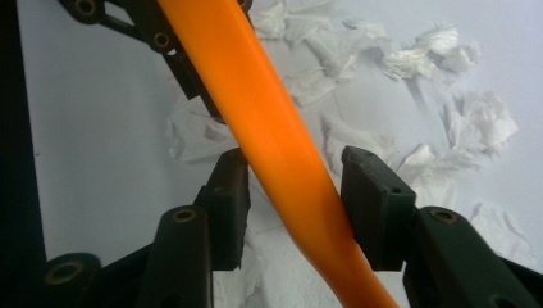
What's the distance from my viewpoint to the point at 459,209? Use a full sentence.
The estimated depth of the point at 459,209 from the camera is 20.7 cm.
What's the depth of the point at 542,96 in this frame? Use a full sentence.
Measured from the camera, the point at 542,96 is 25.3 cm away.
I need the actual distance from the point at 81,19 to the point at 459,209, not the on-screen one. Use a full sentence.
The segment joining the point at 81,19 and the point at 459,209 has a length of 25.1 cm.
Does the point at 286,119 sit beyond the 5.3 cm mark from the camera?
Yes
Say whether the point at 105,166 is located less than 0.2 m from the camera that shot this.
Yes
